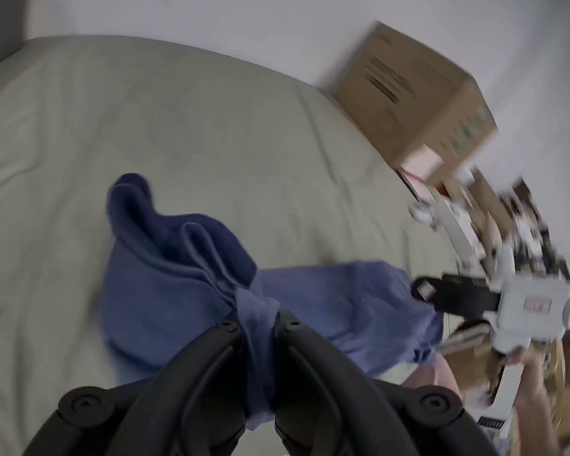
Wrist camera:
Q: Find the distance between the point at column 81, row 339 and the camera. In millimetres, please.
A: 152 millimetres
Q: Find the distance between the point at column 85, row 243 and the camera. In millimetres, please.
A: 202 millimetres
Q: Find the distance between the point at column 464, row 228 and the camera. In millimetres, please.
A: 779 millimetres
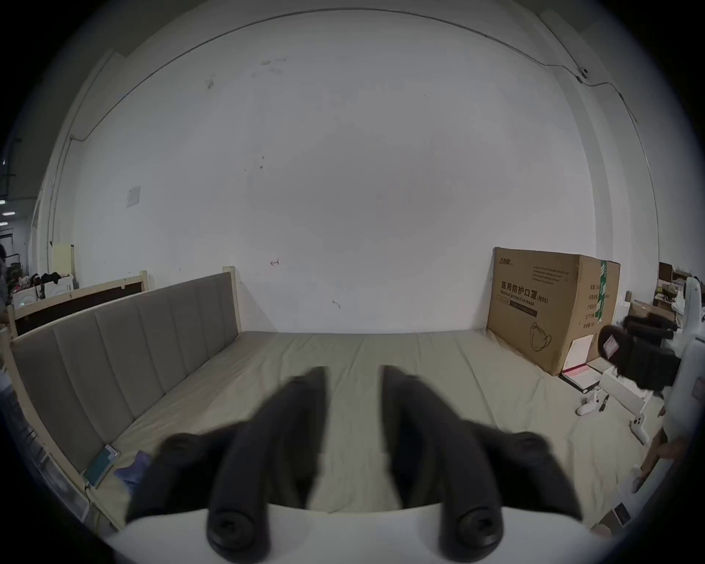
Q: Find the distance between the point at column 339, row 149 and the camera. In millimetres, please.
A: 954 millimetres
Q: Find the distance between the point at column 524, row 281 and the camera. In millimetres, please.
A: 792 millimetres
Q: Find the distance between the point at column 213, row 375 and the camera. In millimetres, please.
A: 638 millimetres
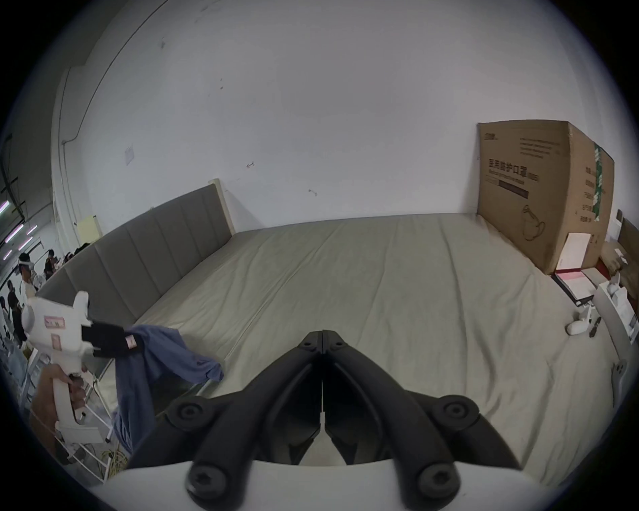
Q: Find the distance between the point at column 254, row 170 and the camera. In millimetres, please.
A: 974 millimetres
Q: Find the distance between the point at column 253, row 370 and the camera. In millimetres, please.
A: 325 millimetres
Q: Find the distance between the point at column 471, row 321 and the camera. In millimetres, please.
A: 309 millimetres
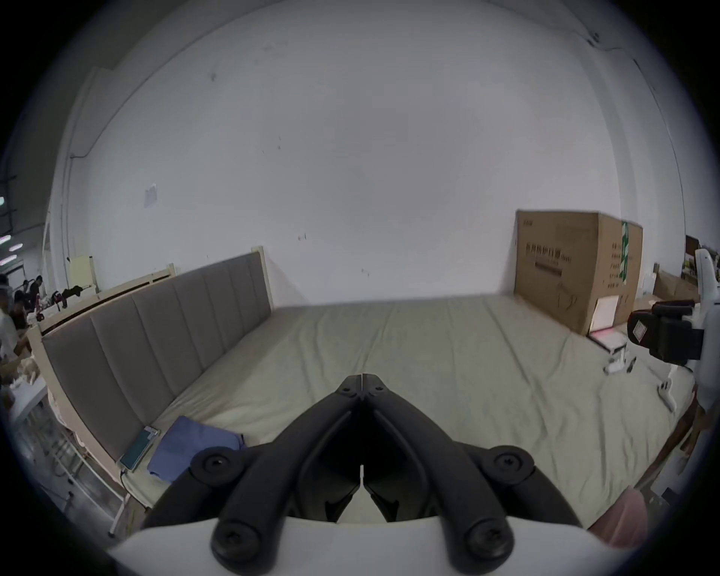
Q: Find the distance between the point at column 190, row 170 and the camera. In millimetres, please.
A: 1015 millimetres
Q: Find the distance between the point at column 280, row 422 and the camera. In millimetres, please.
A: 418 millimetres
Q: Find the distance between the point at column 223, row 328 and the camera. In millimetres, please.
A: 749 millimetres
